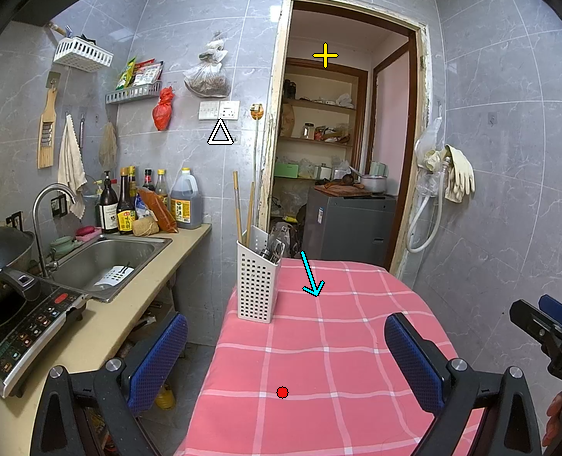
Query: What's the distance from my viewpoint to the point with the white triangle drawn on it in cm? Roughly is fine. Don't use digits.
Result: Ninety-three centimetres.
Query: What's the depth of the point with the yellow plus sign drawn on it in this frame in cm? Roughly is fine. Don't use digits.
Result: One hundred eighty-five centimetres.
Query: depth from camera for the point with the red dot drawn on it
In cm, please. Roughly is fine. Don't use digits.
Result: Twenty-eight centimetres.
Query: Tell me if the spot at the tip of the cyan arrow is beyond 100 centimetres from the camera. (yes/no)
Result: No.
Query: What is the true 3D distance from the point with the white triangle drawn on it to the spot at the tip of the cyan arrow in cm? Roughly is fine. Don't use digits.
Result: Seventy-six centimetres.
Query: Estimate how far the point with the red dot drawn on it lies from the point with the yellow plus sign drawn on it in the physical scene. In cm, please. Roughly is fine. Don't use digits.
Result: Two hundred fifty-three centimetres.
